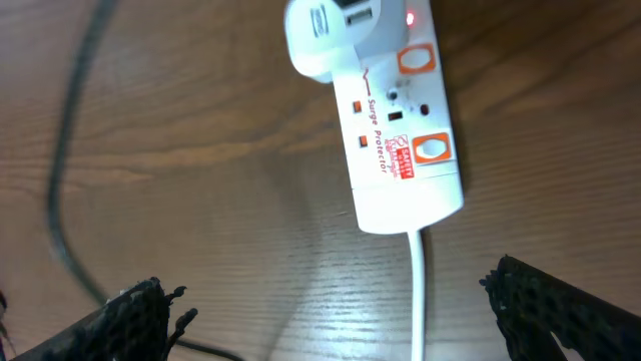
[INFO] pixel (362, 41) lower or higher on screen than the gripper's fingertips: higher
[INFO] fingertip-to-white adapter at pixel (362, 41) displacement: 1 inch to the right / 3 inches up / 4 inches forward
